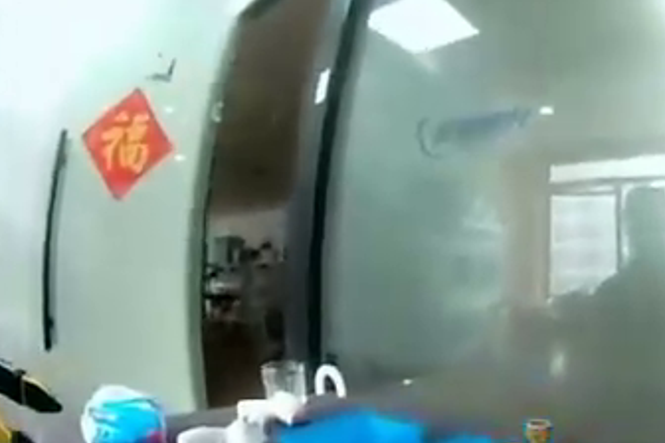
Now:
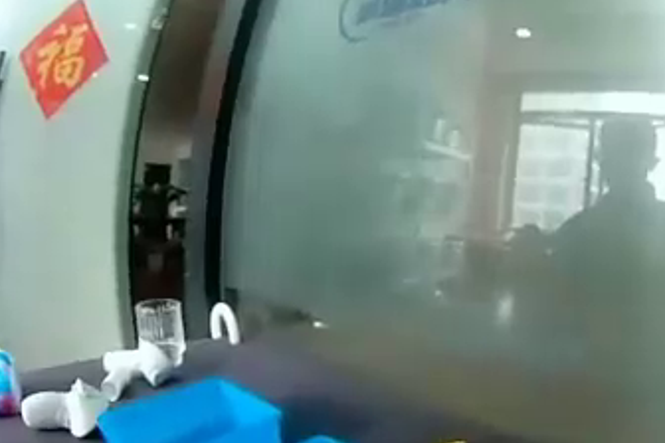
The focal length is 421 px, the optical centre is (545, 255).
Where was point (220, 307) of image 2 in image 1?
[326, 368]
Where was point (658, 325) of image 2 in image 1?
out of view
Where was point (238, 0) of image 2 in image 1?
[318, 106]
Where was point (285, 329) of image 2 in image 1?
[381, 386]
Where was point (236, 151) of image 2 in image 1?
[331, 242]
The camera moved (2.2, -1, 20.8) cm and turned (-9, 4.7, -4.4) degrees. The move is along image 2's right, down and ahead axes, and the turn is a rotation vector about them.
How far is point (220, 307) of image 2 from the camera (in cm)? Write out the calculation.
Match in image 1: (326, 368)
Lens distortion: too large to triangulate
Depth: about 57.5 cm
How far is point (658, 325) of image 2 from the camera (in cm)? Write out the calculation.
Match in image 1: out of view, so can't triangulate
Depth: about 39.8 cm
